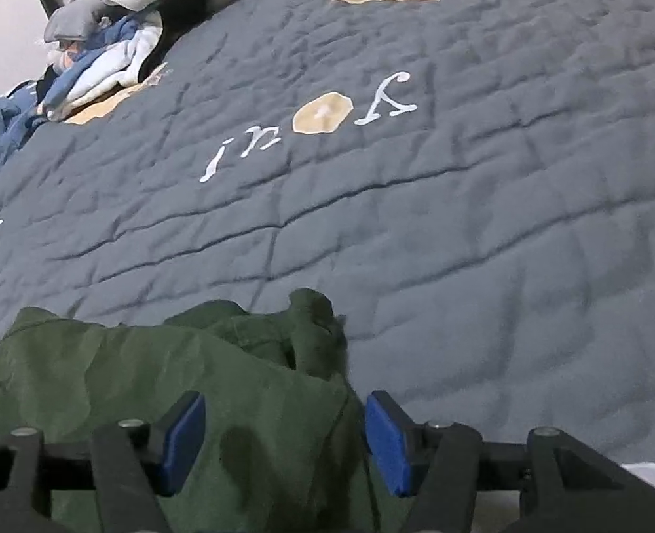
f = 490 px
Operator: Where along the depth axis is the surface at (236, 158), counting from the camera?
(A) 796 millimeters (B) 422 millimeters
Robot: (B) 422 millimeters
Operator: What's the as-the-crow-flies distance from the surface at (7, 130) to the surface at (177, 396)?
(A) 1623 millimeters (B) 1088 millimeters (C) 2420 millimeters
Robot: (B) 1088 millimeters
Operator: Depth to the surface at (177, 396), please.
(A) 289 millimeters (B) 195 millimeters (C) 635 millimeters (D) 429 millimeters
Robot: (B) 195 millimeters
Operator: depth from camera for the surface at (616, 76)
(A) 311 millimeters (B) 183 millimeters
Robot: (A) 311 millimeters
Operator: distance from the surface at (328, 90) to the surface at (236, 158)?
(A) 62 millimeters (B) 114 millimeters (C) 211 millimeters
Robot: (B) 114 millimeters
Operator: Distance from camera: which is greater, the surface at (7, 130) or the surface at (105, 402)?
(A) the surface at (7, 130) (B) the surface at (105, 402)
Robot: (A) the surface at (7, 130)
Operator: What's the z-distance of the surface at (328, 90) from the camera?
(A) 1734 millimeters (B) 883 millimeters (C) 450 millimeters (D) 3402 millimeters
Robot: (C) 450 millimeters
